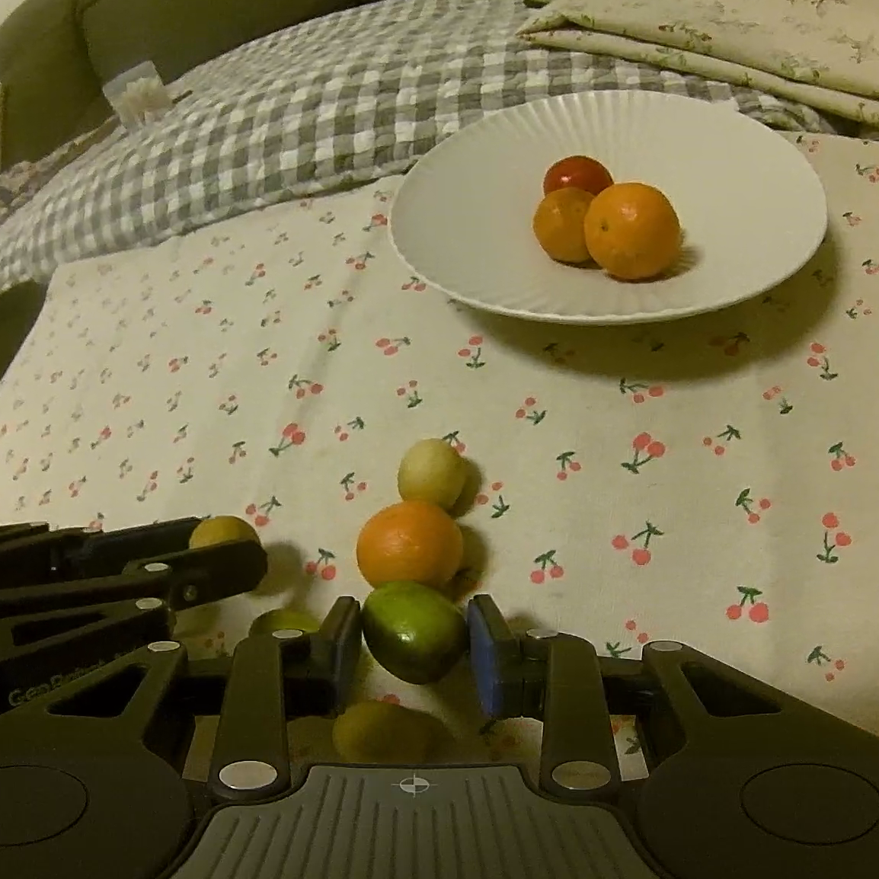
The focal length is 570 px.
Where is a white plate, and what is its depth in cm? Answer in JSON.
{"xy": [759, 175], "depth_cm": 21.5}
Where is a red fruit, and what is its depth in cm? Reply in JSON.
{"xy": [577, 175], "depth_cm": 24.5}
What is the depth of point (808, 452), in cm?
16.8
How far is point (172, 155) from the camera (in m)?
0.41
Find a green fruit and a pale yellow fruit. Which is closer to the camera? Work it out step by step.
Green fruit: at (413, 632), depth ~ 13.1 cm
Pale yellow fruit: at (433, 474), depth ~ 19.8 cm
Depths: 13.1 < 19.8
Answer: green fruit
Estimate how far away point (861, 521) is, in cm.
14.8
